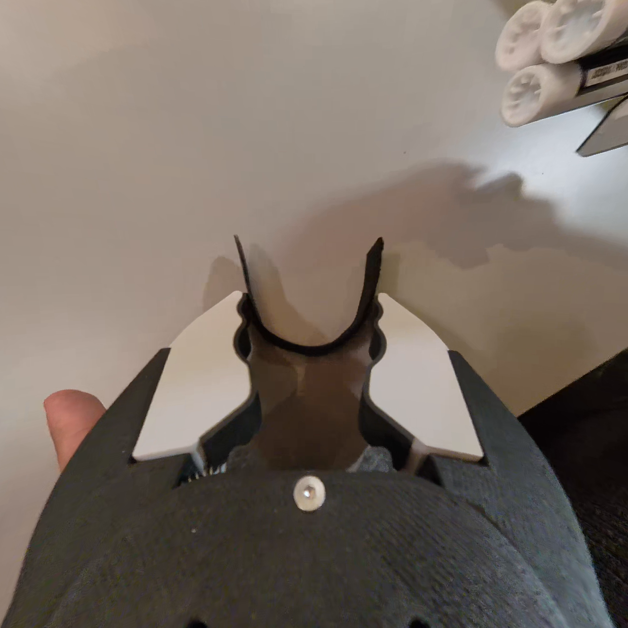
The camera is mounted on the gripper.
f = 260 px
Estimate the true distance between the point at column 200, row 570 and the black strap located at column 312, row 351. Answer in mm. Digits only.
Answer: 104
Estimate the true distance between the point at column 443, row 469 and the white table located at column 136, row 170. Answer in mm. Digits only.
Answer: 206
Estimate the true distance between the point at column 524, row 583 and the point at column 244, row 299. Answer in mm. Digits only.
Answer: 113
